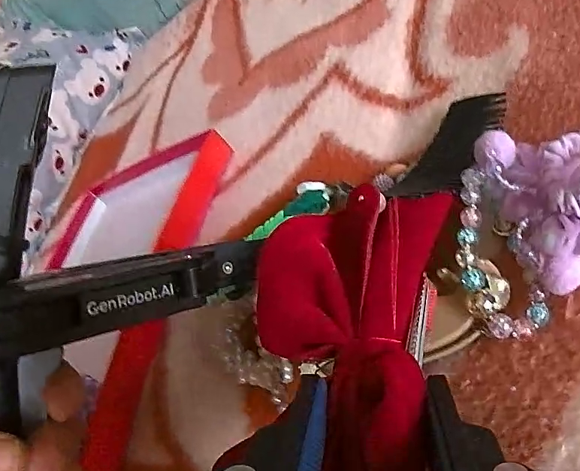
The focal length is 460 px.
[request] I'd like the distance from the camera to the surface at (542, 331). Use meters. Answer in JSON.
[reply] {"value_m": 0.139}
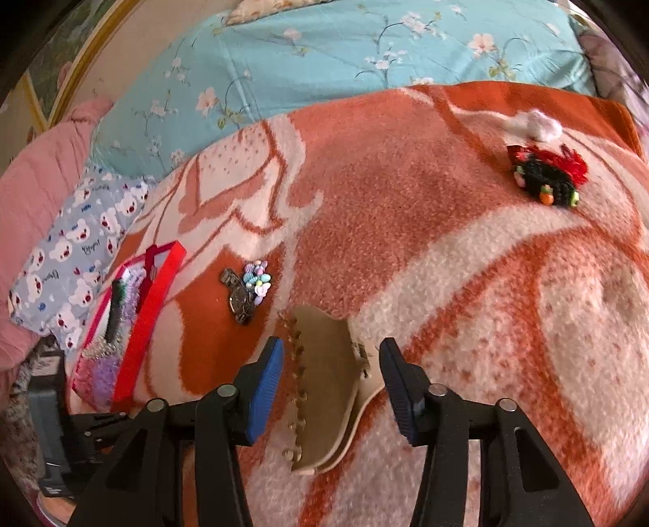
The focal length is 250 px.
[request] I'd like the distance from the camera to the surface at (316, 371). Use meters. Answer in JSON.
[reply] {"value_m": 0.128}
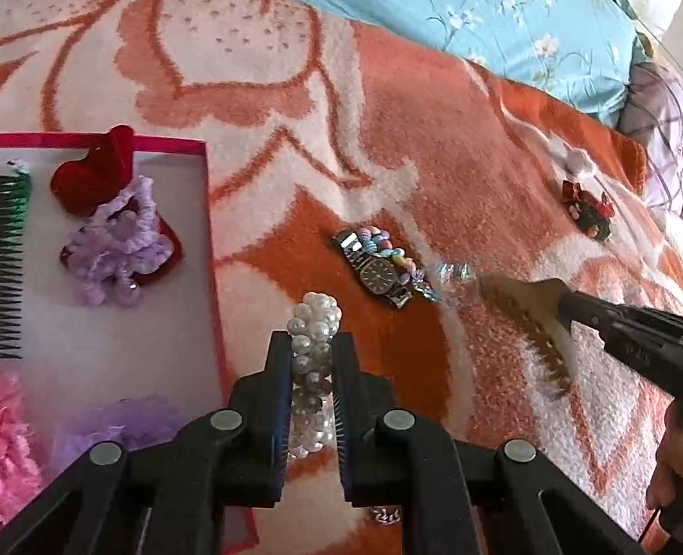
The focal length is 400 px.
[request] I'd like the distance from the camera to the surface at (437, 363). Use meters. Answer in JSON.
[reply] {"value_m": 0.294}
